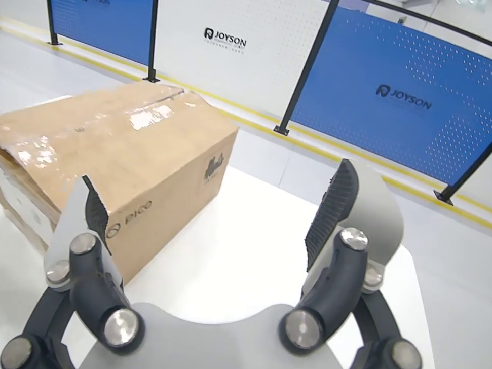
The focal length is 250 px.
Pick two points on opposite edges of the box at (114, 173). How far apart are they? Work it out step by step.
Real size ≈ 28.3 cm
Endpoints: (94, 92), (139, 269)
Apparent size = √((139 - 94)² + (269 - 92)²) = 183 px
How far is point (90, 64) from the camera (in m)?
2.527
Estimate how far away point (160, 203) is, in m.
0.305
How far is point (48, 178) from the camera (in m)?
0.240
